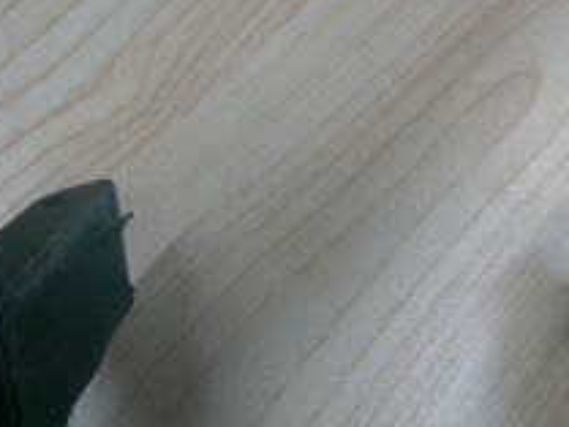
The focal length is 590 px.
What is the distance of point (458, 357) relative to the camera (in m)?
0.097

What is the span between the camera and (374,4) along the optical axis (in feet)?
0.429

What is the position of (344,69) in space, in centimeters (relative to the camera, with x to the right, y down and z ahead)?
(1.3, -3.0, 12.3)

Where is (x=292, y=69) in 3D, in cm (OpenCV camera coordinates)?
(0.2, -3.0, 12.4)

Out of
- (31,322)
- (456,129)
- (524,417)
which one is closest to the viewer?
(31,322)

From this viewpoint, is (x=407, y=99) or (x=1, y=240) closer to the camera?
(x=1, y=240)

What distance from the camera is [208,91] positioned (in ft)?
0.402

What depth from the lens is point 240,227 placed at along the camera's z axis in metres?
0.109

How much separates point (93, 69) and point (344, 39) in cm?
5.3

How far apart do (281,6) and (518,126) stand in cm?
5.7

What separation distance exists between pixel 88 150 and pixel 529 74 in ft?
0.297

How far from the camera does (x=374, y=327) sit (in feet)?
0.329

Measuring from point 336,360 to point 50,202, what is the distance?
2.01 inches

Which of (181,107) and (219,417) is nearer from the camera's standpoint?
(219,417)

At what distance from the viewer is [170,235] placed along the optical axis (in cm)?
11.0

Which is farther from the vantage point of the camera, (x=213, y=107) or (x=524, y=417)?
(x=213, y=107)

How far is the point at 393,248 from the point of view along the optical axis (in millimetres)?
106

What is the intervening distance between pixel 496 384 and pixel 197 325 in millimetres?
51

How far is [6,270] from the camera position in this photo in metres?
0.070

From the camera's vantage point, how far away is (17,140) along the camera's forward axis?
0.120 metres

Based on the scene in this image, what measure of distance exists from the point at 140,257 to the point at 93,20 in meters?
0.057

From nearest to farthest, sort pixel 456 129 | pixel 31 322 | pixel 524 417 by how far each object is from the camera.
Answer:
pixel 31 322 < pixel 524 417 < pixel 456 129

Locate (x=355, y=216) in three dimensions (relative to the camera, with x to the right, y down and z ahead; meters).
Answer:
(0.013, 0.001, 0.109)
